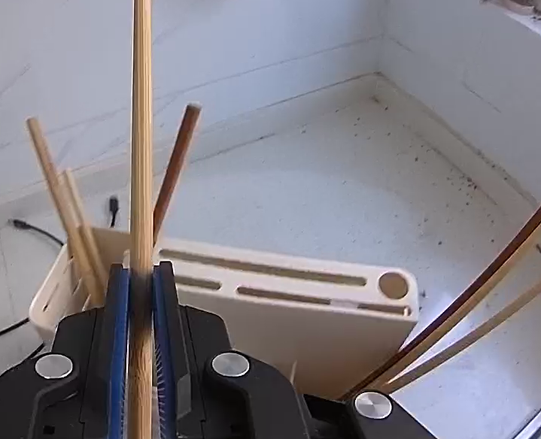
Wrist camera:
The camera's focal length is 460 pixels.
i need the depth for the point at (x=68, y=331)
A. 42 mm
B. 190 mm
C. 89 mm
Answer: C
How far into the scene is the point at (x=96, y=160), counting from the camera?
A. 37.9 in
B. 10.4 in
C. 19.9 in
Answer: C
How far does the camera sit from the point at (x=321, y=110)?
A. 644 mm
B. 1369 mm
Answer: A
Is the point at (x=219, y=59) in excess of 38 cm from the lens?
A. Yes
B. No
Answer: A
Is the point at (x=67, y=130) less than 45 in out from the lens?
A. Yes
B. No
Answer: A
